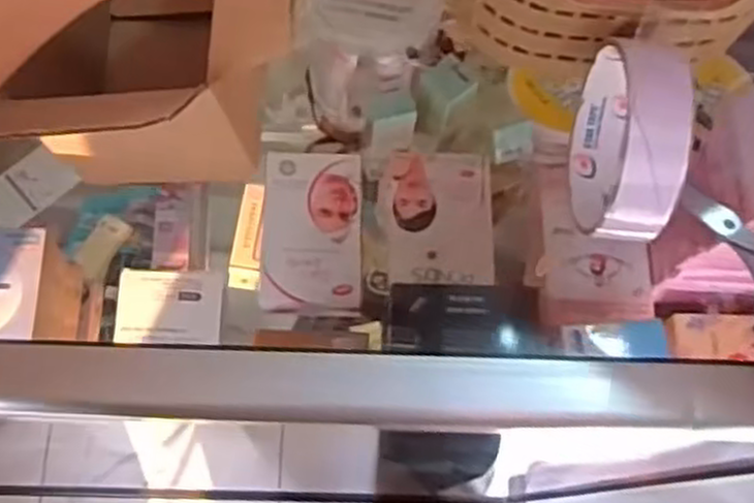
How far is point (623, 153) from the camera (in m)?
0.324
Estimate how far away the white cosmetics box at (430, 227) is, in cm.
57.6
